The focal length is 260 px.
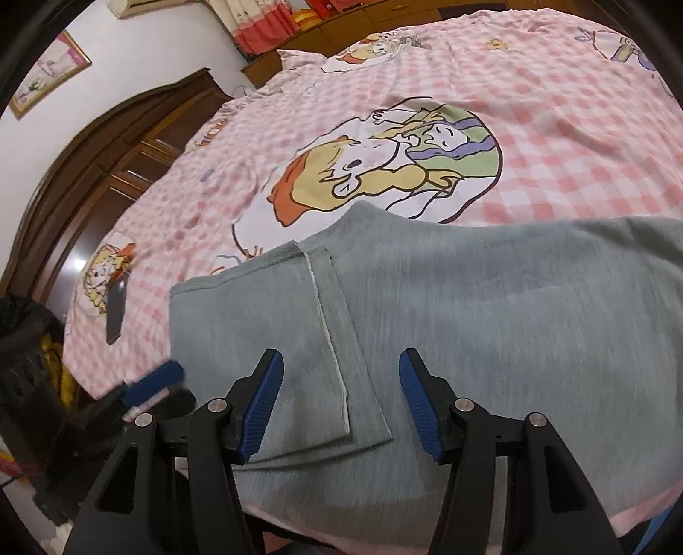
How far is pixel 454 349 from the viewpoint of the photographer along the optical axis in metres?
0.118

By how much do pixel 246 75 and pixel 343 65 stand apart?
192.3 centimetres

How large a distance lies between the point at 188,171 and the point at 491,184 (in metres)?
0.766

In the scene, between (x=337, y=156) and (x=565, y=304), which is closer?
(x=565, y=304)

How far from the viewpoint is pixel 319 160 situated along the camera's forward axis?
29.2 centimetres

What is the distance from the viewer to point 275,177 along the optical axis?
0.371m

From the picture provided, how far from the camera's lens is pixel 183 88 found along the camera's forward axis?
3.551 ft

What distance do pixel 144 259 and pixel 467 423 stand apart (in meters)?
0.646

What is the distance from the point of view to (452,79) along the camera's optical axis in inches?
10.52

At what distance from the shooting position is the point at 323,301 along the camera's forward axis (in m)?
0.158

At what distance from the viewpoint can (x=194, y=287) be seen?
207mm

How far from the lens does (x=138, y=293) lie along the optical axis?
0.396 metres

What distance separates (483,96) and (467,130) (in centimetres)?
7.3

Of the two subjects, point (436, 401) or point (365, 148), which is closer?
point (436, 401)

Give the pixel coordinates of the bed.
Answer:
(576, 141)

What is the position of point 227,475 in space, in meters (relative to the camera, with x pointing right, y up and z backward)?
(-0.029, -0.047, -0.049)

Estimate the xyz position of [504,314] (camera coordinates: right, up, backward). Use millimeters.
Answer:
(82, -14, -114)

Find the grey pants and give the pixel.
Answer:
(469,324)

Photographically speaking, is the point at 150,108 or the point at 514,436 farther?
the point at 150,108

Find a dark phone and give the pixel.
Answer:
(116,314)
